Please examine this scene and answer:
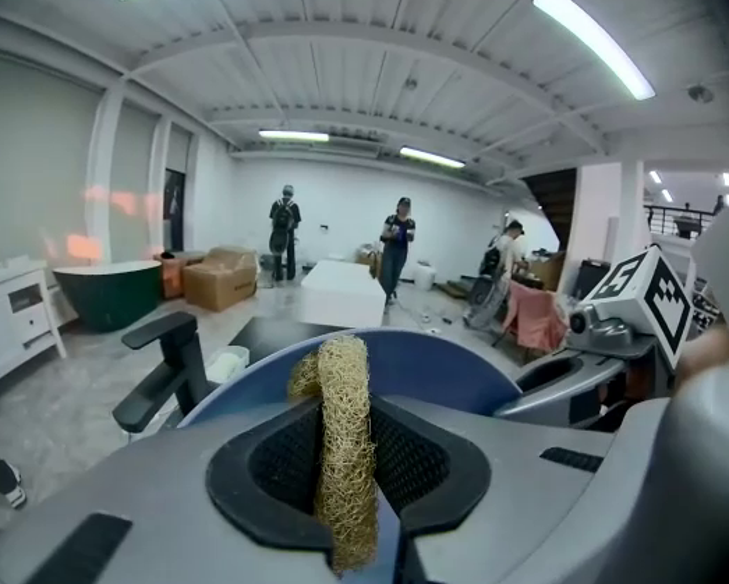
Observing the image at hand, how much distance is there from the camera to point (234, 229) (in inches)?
162.14

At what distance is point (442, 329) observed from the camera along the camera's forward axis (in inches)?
108.53

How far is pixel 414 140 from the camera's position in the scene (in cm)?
328.9

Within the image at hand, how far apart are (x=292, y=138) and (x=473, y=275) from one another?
5.222 meters

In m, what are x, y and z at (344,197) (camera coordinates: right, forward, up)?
(-0.390, 4.267, 2.032)

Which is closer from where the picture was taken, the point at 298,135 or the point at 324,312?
the point at 324,312

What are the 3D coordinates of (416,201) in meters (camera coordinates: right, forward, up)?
(1.172, 4.471, 2.008)

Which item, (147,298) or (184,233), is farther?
(184,233)

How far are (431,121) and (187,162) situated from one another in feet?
13.370

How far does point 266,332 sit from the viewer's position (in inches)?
22.41

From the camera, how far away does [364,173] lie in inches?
163.89

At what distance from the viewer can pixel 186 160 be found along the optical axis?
2511mm

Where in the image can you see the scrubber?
(347, 452)

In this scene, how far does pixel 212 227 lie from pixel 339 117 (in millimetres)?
3020

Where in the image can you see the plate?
[430, 363]

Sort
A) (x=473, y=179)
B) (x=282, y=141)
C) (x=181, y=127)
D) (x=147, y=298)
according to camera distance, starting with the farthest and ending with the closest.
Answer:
(x=473, y=179) → (x=282, y=141) → (x=181, y=127) → (x=147, y=298)

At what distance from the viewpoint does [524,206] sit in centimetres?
470.9

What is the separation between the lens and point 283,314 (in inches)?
92.51

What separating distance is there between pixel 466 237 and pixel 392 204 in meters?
1.987
